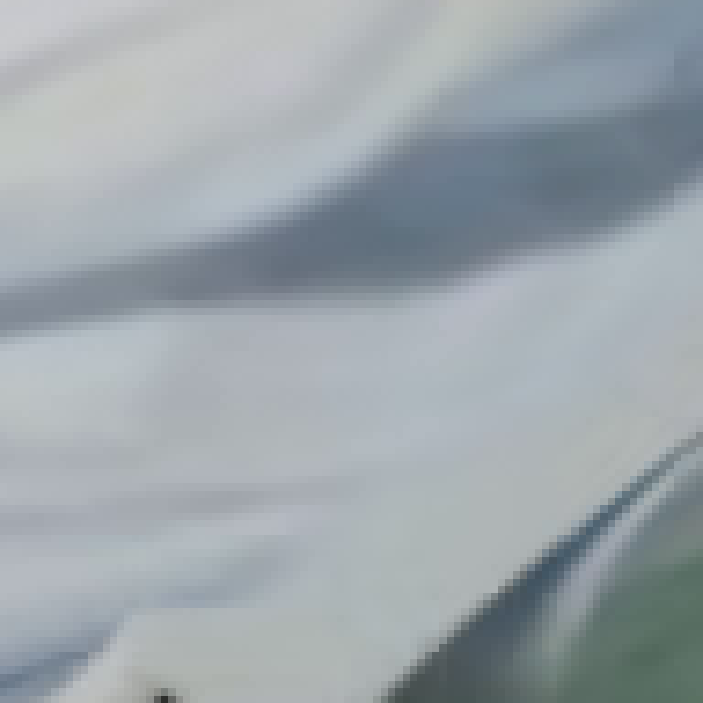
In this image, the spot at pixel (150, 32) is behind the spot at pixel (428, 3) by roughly 5 cm.
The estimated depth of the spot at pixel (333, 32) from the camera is 33 cm.
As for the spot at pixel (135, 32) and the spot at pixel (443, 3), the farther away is the spot at pixel (135, 32).
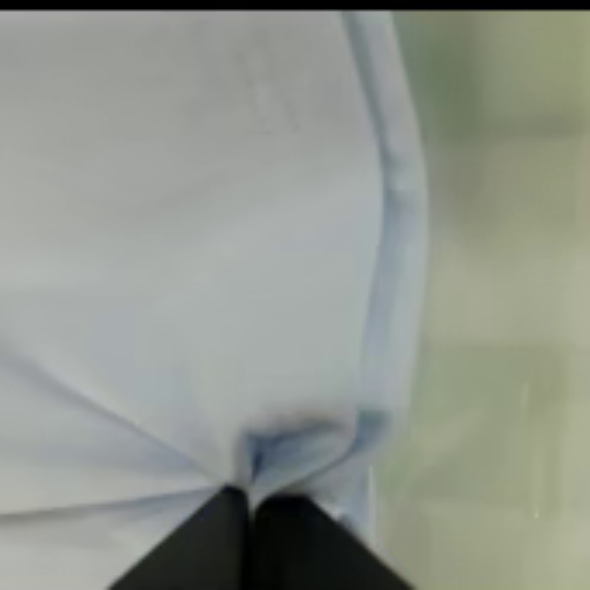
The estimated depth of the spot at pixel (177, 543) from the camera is 15 cm.
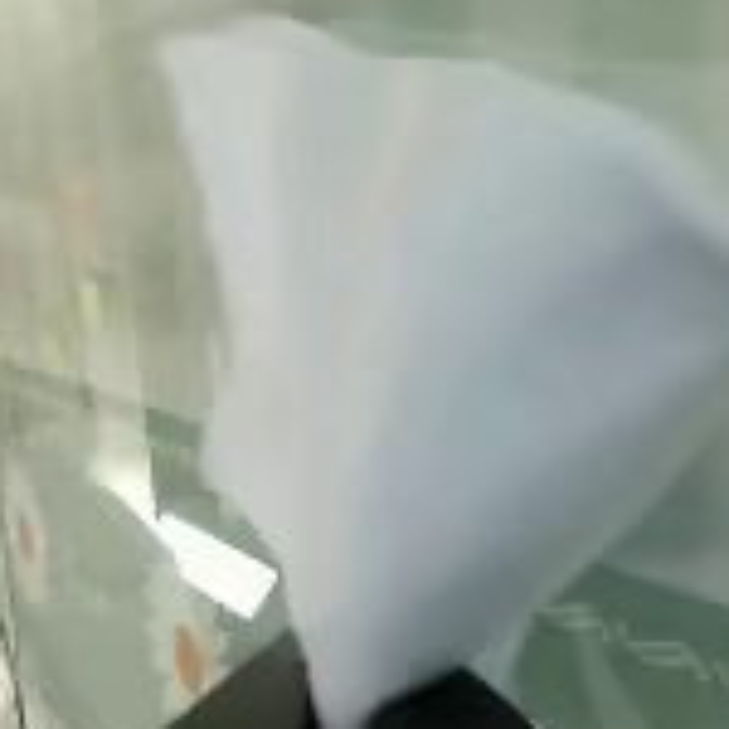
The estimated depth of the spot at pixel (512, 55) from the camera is 29 cm.
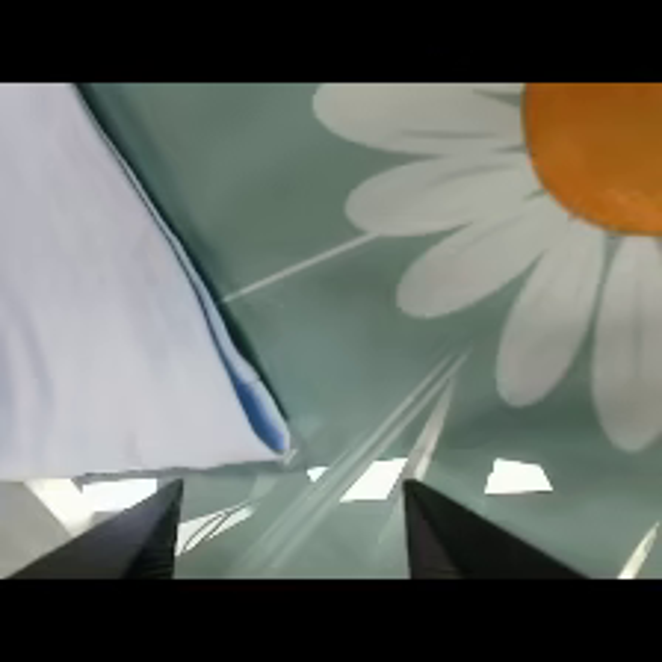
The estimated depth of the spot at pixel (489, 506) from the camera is 16 cm.
